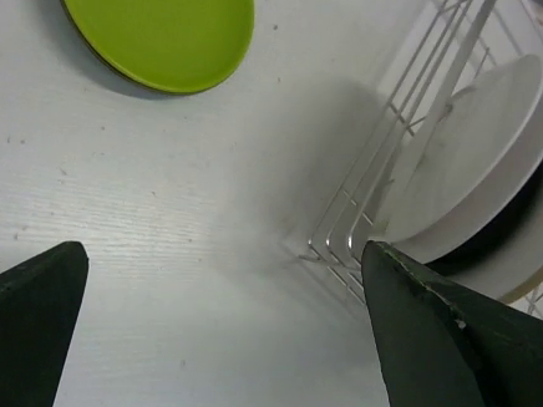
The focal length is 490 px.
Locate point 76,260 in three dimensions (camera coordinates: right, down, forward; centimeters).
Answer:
(-5.7, 1.7, 14.0)

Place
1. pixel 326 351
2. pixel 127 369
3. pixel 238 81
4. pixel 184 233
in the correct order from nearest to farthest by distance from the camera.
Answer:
pixel 127 369, pixel 184 233, pixel 238 81, pixel 326 351

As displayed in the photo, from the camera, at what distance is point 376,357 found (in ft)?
1.481

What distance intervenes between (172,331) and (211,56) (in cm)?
19.7

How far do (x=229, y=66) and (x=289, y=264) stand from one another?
0.163 metres

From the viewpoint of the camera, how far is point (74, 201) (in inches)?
11.68

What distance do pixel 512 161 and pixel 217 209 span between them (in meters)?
0.200

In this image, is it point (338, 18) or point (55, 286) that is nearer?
point (55, 286)

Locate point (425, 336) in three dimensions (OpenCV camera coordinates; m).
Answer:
(0.031, 0.027, 0.102)

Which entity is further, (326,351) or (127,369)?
(326,351)

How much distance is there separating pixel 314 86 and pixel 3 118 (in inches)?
10.10

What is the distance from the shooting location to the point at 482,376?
0.079m

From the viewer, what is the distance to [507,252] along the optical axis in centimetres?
35.9

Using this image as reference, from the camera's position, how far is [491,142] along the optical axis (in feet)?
1.036

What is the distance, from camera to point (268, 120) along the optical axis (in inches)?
15.63

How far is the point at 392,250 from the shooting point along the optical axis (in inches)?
5.19

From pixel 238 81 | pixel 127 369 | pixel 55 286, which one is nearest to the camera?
pixel 55 286

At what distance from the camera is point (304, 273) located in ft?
1.336

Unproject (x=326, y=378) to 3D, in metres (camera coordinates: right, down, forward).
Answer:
(0.046, 0.148, 0.414)

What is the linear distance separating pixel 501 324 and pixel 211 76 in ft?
0.965

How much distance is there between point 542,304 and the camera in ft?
2.140

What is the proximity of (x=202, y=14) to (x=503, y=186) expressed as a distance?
0.238 m

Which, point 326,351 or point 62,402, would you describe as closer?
point 62,402
